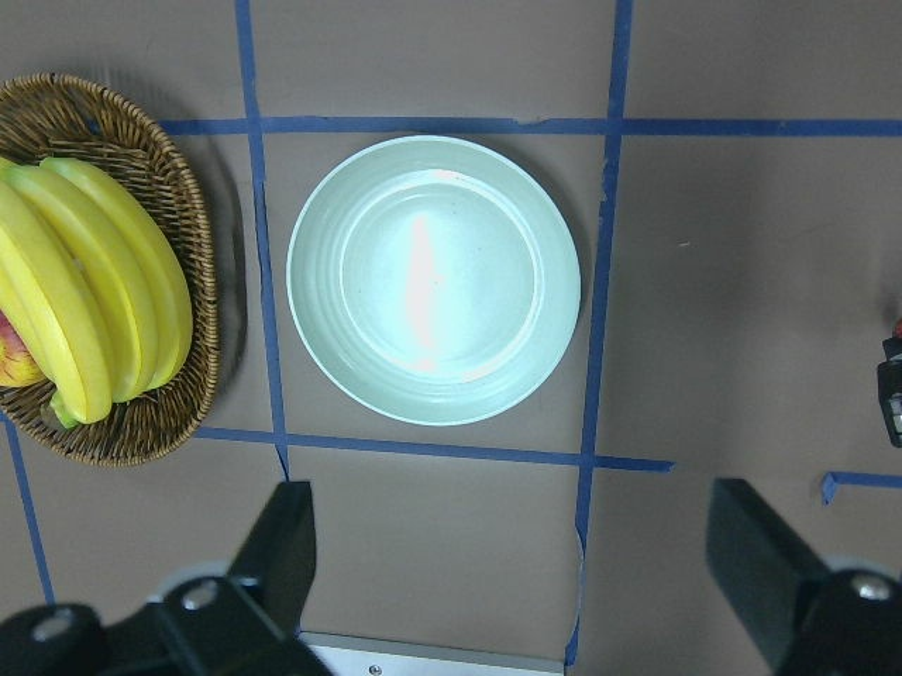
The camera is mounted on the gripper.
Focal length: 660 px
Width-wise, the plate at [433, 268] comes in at 19.6 cm.
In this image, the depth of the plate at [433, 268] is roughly 44.9 cm.
